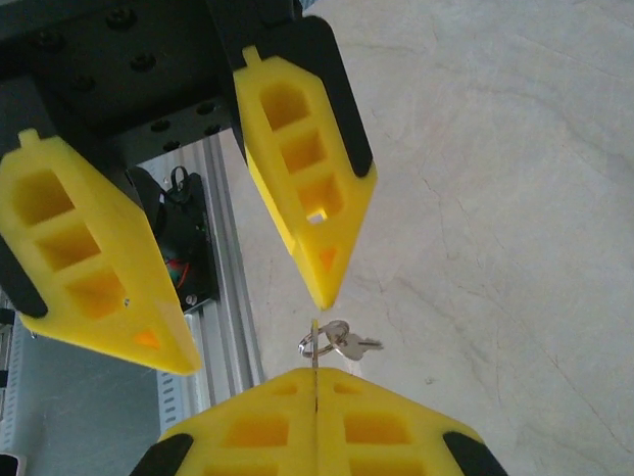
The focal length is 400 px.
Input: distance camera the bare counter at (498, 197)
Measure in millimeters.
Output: 347 millimeters
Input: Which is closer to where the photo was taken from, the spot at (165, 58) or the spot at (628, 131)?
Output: The spot at (165, 58)
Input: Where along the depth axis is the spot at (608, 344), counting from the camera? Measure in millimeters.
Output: 277 millimeters
